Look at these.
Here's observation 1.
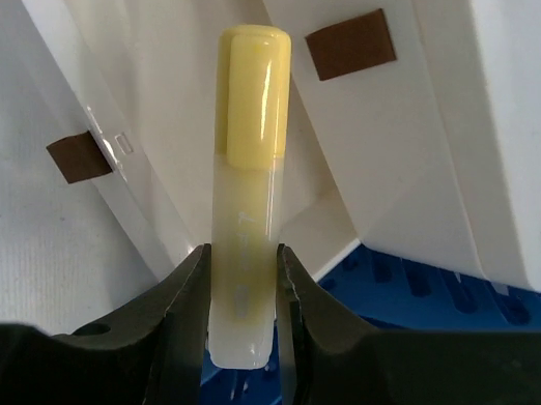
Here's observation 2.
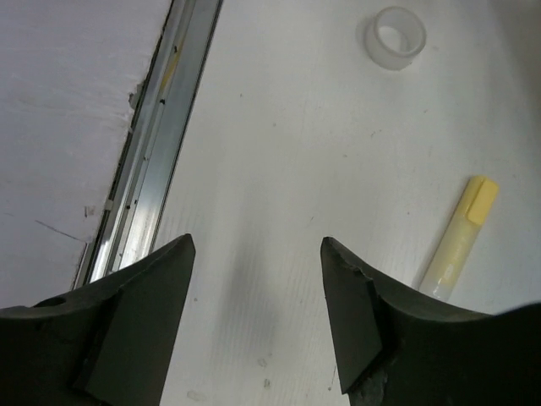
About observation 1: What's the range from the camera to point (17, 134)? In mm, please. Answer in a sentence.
Looking through the camera, point (17, 134) is about 260 mm away.
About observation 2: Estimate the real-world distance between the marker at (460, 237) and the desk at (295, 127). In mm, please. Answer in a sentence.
Going straight from the marker at (460, 237) to the desk at (295, 127) covers 163 mm.
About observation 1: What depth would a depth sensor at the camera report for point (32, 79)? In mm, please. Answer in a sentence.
The camera depth at point (32, 79) is 262 mm.
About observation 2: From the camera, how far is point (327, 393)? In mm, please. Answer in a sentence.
The distance between the camera and point (327, 393) comes out to 247 mm.
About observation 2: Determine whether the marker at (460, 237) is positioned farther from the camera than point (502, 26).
No.
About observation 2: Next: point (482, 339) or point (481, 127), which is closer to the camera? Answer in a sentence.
Of point (482, 339) and point (481, 127), the lower depth value goes to point (482, 339).
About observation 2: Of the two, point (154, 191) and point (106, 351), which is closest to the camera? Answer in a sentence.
Between point (154, 191) and point (106, 351), the one that comes first in depth is point (106, 351).
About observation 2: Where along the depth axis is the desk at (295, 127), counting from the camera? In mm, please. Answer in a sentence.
The distance between the camera and the desk at (295, 127) comes out to 282 mm.
